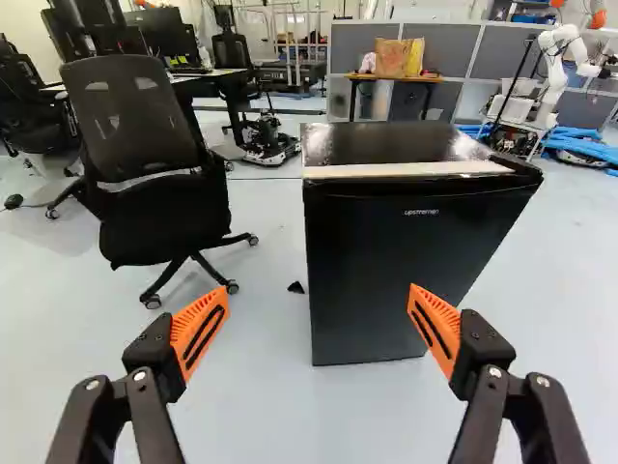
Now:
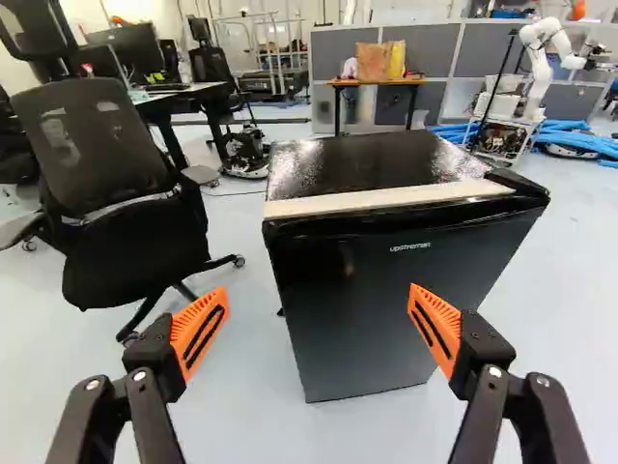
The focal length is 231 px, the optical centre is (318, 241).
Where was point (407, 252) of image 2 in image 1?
[418, 218]
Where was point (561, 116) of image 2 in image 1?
[573, 124]
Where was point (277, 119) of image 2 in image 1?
[292, 110]
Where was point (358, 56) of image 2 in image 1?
[377, 51]
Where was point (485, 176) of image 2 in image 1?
[489, 158]
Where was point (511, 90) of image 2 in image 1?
[525, 94]
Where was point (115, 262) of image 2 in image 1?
[147, 226]
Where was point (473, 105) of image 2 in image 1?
[487, 107]
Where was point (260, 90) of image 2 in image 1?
[276, 80]
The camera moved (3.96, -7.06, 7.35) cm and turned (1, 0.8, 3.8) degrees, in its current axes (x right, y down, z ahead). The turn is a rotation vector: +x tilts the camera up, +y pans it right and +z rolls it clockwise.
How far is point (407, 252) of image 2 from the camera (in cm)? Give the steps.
Same point in image 1: (418, 218)
Lens distortion: small
With the camera's turn undone = (418, 218) rotated by (-1, -0.8, -3.8) degrees = (412, 216)
Shift in y = 216 - 252 = -36 px
Pixels from centre = 216 - 241 = -25 px
Depth = (focal length * move down - pixels from centre * move ahead) / shift = (231 * (-7.06) - (-25) * 7.35) / (-36) = (-1630.86 - (-183.75)) / (-36) = -1447.11 / (-36) = 40.2 cm
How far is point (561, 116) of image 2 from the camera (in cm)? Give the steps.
Same point in image 1: (573, 124)
Lens distortion: too large to triangulate
Estimated depth: about 265.7 cm
